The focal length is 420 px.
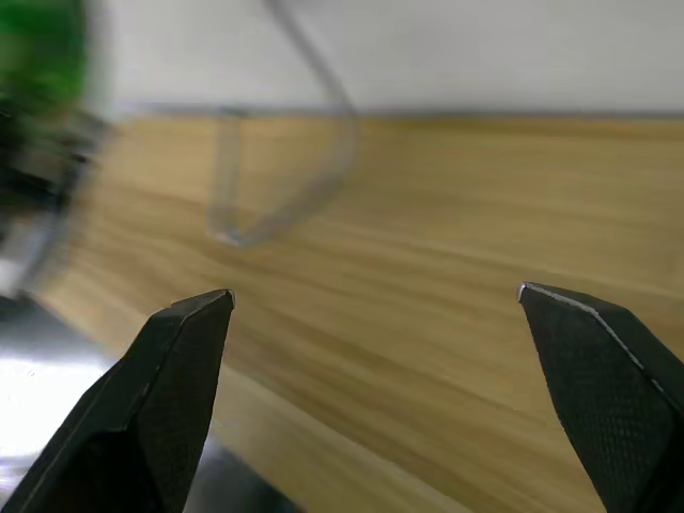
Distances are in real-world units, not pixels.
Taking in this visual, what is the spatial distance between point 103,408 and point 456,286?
22.9cm

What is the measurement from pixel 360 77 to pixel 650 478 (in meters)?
0.324

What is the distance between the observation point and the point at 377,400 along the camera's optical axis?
0.265 m

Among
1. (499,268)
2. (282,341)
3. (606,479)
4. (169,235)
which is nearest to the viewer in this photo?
(606,479)

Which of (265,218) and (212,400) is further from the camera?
(265,218)

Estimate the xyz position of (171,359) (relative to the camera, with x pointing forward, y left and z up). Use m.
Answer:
(0.068, 0.028, -0.017)

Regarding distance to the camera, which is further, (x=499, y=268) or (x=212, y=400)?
(x=499, y=268)

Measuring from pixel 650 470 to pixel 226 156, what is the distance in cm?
44.4

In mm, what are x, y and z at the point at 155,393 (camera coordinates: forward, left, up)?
(63, 28, -21)

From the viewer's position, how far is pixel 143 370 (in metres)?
0.065

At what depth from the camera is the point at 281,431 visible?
298 millimetres

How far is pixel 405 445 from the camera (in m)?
0.247

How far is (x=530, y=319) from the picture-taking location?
0.332 feet

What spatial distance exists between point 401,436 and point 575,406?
0.188 m

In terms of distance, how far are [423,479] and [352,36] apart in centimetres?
28.7

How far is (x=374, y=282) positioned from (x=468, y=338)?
0.254 ft

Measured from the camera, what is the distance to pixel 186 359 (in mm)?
74

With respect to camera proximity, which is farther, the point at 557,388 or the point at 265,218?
the point at 265,218

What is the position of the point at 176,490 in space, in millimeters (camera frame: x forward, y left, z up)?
(68, 28, -39)

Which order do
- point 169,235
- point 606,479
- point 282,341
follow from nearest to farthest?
1. point 606,479
2. point 282,341
3. point 169,235

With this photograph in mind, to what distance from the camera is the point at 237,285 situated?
372 mm

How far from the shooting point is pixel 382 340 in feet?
0.911

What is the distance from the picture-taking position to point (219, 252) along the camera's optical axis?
1.318 feet
